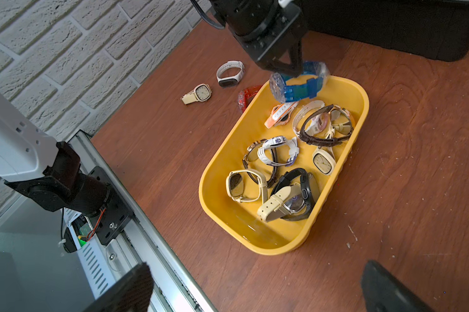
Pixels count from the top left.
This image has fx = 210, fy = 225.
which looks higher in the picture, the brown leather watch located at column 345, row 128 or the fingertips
The brown leather watch located at column 345, row 128

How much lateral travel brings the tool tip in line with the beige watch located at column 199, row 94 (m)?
Left by 0.14m

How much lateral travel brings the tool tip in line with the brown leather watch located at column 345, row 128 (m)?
Right by 0.12m

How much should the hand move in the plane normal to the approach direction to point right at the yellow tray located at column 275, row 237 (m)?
Right by 0.02m, down by 0.14m

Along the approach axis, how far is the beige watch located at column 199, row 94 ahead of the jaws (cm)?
43cm

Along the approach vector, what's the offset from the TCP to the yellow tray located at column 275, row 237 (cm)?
15cm

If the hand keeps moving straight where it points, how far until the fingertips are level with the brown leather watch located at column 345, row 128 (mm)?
232mm

